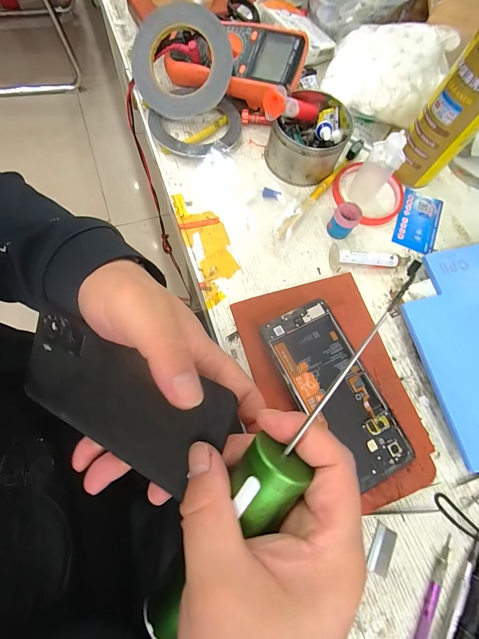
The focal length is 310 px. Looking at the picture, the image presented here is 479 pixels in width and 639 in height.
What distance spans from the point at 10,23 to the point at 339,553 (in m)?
2.464

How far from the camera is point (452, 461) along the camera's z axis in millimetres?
319

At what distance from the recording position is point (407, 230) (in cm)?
40.0

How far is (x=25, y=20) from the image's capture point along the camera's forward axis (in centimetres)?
156.1

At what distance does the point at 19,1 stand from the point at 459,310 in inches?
97.65

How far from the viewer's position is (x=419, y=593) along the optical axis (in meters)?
0.279

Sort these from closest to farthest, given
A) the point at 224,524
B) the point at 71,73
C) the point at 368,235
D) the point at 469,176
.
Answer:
the point at 224,524
the point at 368,235
the point at 469,176
the point at 71,73

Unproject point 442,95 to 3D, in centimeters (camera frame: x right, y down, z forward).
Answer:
(21.0, -23.3, 32.6)

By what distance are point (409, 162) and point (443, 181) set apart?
0.084 m

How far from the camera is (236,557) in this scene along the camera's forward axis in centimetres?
13.5

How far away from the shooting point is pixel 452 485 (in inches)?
12.25

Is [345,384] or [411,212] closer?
[345,384]

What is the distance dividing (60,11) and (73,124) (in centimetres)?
79.9

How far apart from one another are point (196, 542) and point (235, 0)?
0.651 metres

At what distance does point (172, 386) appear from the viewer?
152 mm

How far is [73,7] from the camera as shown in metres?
1.609

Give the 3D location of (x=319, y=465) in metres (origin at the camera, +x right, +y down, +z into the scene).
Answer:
(0.038, 0.070, 0.151)

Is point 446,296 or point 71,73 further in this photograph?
point 71,73

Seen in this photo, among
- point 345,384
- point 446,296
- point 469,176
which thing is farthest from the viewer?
point 469,176

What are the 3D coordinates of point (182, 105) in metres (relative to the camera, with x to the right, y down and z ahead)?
(-0.075, -0.277, 0.395)

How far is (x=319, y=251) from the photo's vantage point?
0.376 m

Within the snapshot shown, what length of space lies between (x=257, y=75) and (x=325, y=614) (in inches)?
20.11

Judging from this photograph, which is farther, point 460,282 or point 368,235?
point 368,235
